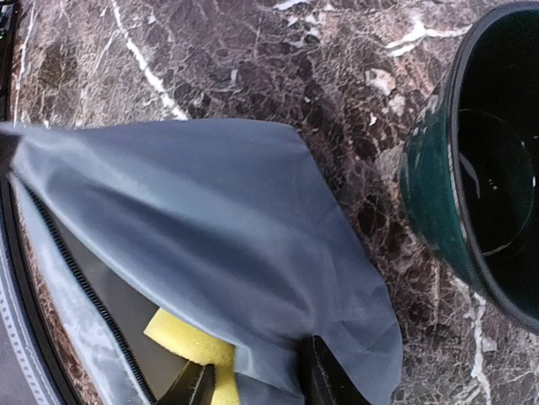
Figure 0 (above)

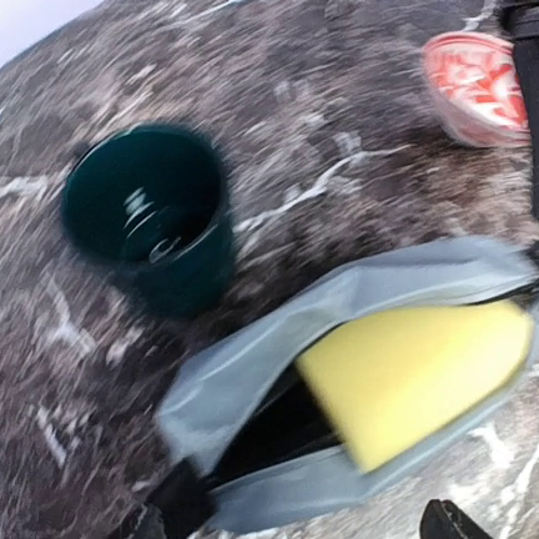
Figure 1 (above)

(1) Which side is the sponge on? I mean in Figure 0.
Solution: Left
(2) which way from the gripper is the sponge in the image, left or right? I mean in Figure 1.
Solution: Right
